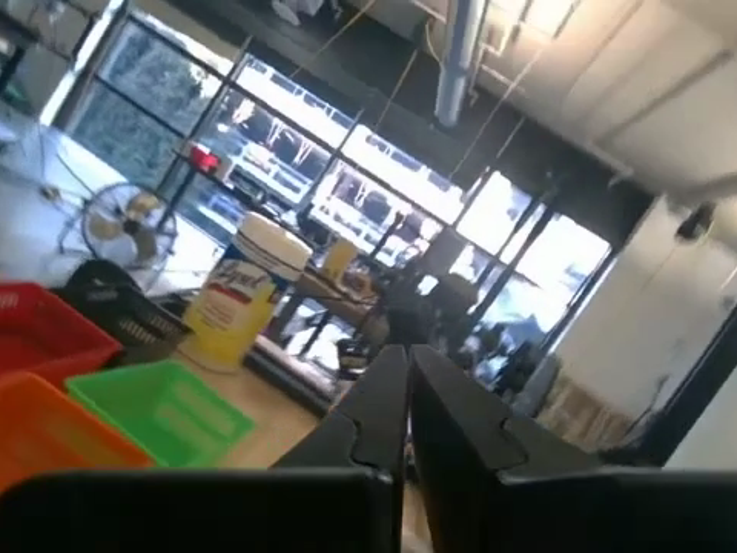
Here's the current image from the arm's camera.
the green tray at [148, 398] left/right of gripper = Left
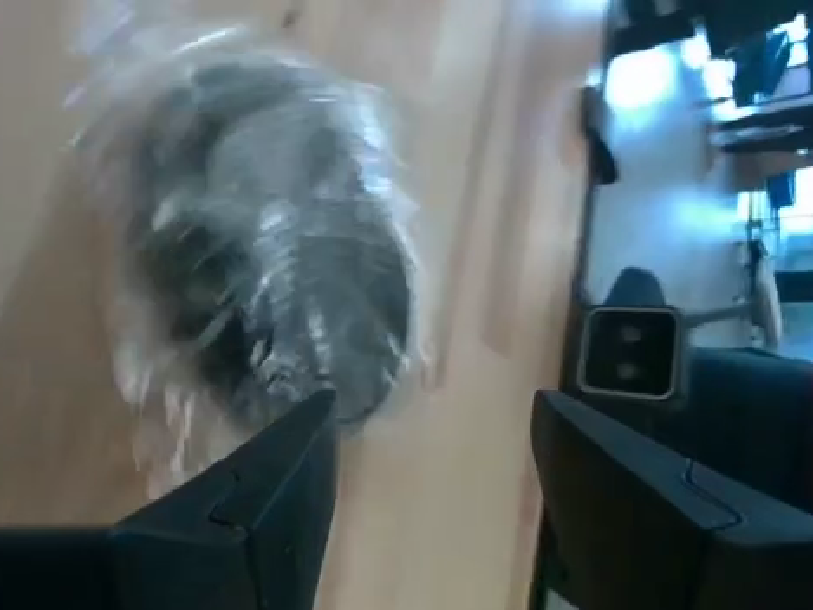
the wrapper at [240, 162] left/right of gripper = Left
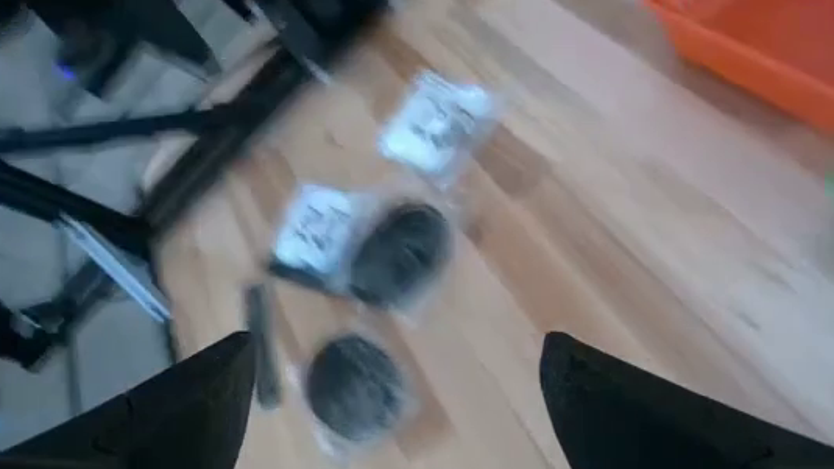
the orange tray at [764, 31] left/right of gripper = Right
